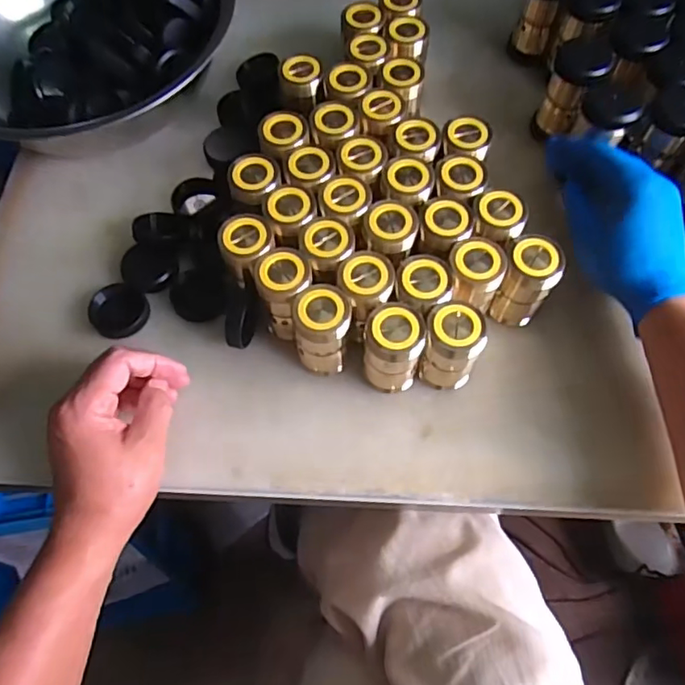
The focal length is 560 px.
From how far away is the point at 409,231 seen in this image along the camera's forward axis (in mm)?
410

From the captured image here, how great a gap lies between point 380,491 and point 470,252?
18.2cm

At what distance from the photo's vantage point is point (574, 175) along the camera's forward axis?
45.2cm

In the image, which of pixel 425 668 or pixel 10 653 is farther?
pixel 425 668

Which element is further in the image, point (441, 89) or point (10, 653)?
point (441, 89)

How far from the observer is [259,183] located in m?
0.432

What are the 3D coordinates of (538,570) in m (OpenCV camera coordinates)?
(0.382, 0.444, 1.097)

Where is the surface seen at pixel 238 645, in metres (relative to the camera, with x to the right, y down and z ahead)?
(-0.194, 0.564, 1.050)

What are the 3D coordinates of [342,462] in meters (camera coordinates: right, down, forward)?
(0.000, 0.089, 0.415)

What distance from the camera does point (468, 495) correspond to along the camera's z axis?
0.404m

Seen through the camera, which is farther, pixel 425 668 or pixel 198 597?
pixel 198 597

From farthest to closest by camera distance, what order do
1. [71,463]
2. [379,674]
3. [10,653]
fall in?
[379,674], [71,463], [10,653]

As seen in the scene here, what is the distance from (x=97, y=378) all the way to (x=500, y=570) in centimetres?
32.9

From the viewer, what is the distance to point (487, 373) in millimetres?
443

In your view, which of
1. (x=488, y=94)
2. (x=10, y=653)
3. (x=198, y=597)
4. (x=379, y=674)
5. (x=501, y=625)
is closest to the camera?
(x=10, y=653)

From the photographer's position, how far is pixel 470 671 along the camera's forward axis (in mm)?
406

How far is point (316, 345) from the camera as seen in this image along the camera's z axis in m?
0.399

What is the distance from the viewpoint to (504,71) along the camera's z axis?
1.886 feet

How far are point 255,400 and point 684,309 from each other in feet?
0.995

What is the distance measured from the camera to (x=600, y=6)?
1.608ft

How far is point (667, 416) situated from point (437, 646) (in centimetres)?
23.4

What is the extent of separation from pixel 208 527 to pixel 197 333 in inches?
28.98

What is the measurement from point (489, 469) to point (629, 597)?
0.803m
